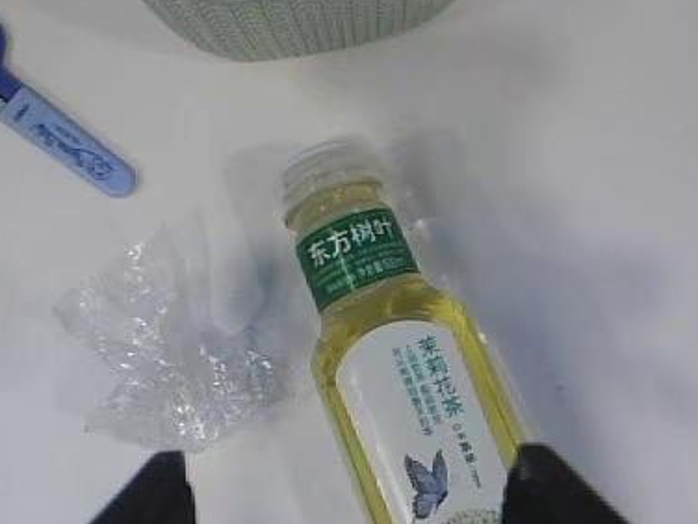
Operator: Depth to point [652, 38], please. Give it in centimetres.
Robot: 39.0 centimetres
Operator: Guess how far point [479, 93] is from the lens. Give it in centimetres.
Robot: 39.1 centimetres
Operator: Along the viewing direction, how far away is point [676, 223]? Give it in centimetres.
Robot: 37.0 centimetres
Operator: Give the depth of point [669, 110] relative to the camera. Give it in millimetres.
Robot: 381 millimetres
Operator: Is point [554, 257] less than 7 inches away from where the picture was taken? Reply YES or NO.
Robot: NO
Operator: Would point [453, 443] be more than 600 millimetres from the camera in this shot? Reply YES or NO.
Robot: NO
